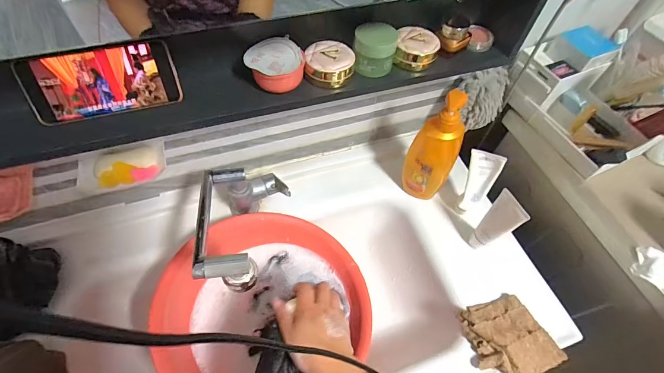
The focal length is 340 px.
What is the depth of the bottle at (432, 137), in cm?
62.6
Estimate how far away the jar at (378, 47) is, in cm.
48.9
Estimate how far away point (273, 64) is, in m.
0.45
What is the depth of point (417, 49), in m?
0.50
